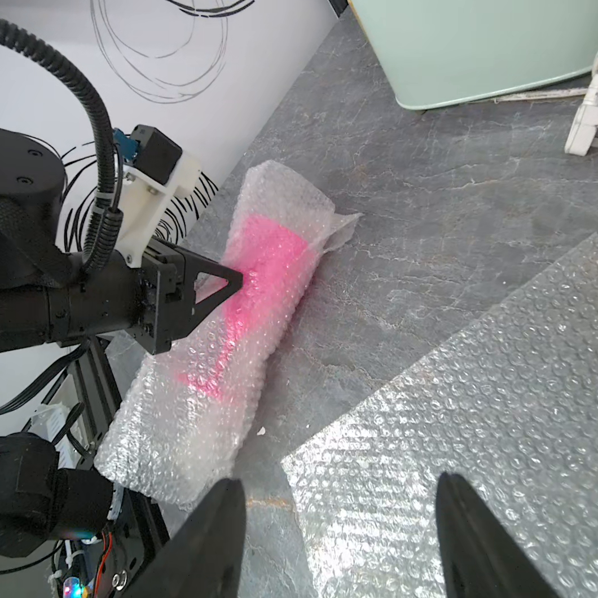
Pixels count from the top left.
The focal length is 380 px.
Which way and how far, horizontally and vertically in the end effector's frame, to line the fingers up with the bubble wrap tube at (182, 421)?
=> 14.3 cm to the left, 16.9 cm down
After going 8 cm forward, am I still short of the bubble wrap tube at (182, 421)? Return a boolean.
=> True
